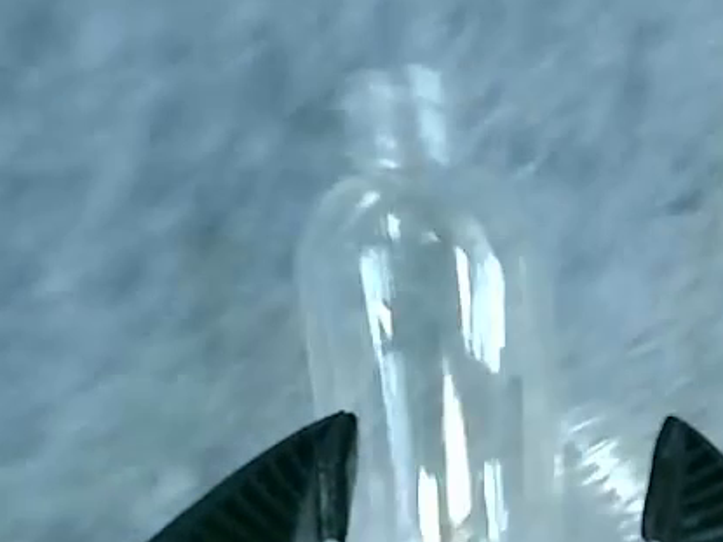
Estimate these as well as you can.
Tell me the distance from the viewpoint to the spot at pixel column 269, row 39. 5.6 in
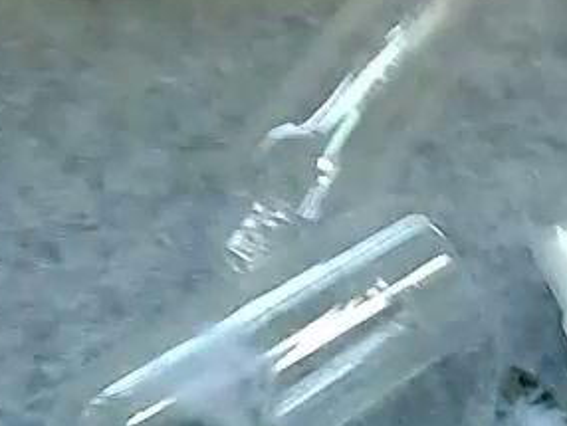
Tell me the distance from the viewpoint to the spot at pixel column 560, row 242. 9.1 in
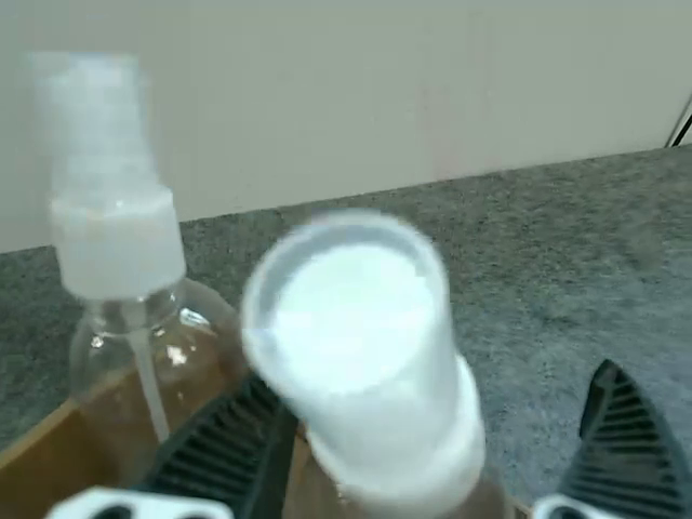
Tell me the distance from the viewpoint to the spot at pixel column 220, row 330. 4.9 in
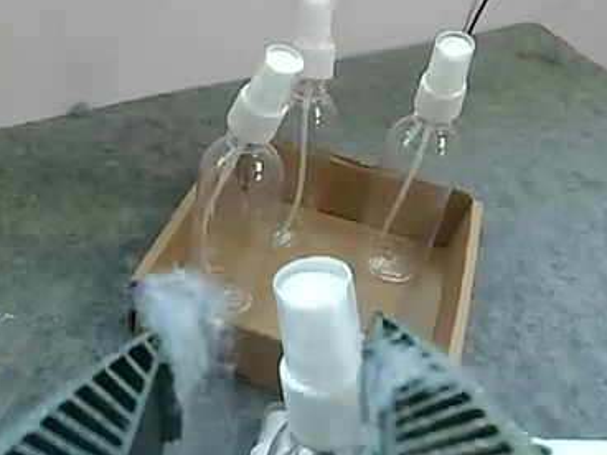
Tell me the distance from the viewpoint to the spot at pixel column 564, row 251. 18.9 in
